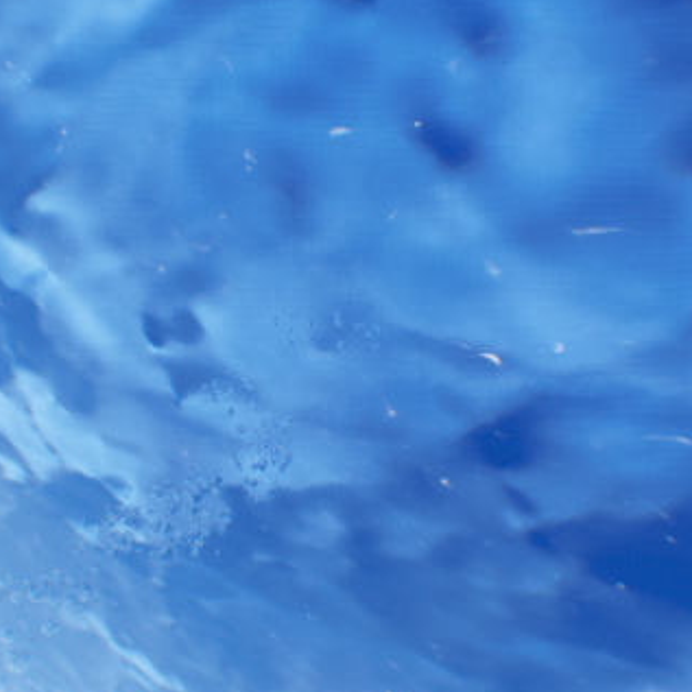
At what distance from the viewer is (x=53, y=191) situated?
35.0 feet

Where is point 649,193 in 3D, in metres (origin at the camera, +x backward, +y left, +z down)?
(-6.54, -2.70, -1.37)

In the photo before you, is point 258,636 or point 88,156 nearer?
point 88,156

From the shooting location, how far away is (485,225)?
7443mm

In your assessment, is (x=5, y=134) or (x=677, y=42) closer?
(x=677, y=42)

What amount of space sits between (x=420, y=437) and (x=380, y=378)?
0.94m

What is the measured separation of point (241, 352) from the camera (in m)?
10.2

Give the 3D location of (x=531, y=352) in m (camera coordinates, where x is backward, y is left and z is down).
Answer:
(-7.85, -2.00, 0.08)

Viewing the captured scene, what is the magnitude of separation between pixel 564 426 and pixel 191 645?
11070mm

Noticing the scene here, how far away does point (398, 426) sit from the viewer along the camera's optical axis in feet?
30.5

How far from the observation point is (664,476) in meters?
7.75

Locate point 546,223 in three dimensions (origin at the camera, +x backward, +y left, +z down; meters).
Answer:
(-7.12, -1.96, -1.20)

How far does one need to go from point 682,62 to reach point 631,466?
4113mm

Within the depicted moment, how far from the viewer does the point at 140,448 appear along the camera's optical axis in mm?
12738

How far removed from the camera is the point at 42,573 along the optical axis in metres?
18.0

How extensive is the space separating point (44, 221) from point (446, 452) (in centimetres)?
737

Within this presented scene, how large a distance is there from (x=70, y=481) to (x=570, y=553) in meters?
10.6

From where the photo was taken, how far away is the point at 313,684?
13419mm

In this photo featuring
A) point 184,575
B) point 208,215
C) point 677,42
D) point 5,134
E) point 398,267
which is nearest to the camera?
point 677,42

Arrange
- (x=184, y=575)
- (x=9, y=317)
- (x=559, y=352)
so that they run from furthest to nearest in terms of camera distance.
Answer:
(x=184, y=575)
(x=9, y=317)
(x=559, y=352)

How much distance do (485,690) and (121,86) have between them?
10.3 metres

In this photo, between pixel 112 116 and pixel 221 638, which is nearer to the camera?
pixel 112 116

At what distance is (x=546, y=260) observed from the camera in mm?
7294
